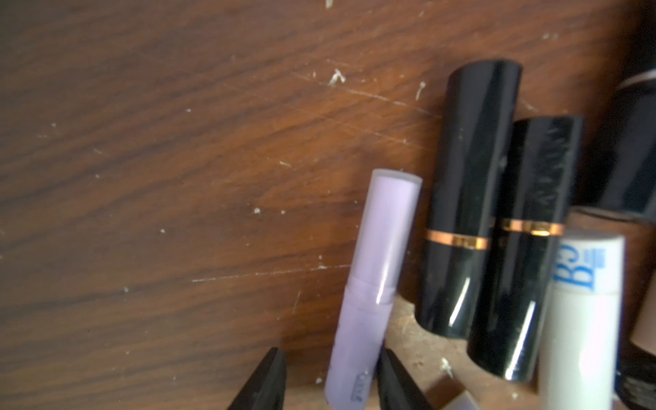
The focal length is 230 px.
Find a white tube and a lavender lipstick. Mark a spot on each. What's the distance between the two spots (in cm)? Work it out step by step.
White tube: pixel (582, 319), depth ≈ 7.6 cm
Lavender lipstick: pixel (376, 270), depth ≈ 7.6 cm
Offset in the image plane ≈ 7.0 cm
Depth offset = 7.6 - 7.6 = 0.0 cm
Straight-line distance = sqrt(offset in the image plane^2 + depth offset^2) = sqrt(7.0^2 + 0.0^2) = 7.0 cm
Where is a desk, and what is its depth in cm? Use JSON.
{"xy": [142, 178], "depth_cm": 9.1}
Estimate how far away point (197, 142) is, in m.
0.089
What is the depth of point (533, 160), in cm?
7.0
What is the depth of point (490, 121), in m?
0.068
